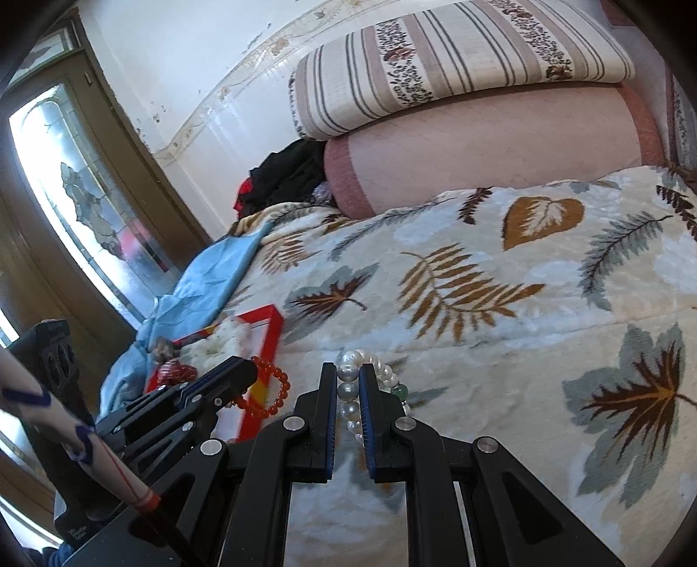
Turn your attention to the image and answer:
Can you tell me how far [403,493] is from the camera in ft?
0.50

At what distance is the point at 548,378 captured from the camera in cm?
15.4

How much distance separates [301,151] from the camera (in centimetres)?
66.6

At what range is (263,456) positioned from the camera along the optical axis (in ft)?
0.20

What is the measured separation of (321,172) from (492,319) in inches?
22.76

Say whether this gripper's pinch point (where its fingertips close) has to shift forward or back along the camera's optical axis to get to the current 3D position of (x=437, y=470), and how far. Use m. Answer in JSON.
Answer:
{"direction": "back", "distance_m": 0.071}

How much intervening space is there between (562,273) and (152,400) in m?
0.37

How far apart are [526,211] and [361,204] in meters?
0.35

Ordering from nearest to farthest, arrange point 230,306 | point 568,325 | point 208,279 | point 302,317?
point 568,325, point 302,317, point 230,306, point 208,279

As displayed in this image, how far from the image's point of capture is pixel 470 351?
0.688 feet

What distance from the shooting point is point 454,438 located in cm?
16.6

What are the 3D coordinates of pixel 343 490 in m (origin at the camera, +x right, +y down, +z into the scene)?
(0.000, 0.146, 0.171)

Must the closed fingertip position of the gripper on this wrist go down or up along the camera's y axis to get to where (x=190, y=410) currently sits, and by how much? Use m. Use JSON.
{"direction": "down", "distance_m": 0.023}

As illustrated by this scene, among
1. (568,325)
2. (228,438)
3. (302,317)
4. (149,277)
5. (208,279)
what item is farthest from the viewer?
(149,277)

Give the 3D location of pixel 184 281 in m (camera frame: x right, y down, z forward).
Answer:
(-0.501, -0.064, 0.736)

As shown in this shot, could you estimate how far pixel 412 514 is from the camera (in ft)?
0.16

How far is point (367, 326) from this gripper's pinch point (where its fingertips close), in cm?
16.2

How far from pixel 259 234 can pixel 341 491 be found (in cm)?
58.4

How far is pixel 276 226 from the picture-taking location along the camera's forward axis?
651mm

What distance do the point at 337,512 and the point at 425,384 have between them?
0.13 m

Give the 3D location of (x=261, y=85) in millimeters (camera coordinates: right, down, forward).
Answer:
(-276, -722, 647)

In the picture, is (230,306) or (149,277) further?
(149,277)

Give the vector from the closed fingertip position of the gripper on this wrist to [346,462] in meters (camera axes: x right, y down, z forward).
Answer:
(0.001, 0.093, 0.060)

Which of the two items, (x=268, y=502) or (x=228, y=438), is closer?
(x=268, y=502)

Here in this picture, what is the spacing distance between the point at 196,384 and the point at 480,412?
0.662 feet

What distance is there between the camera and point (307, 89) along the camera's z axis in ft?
1.42

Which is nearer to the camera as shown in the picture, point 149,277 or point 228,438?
point 228,438
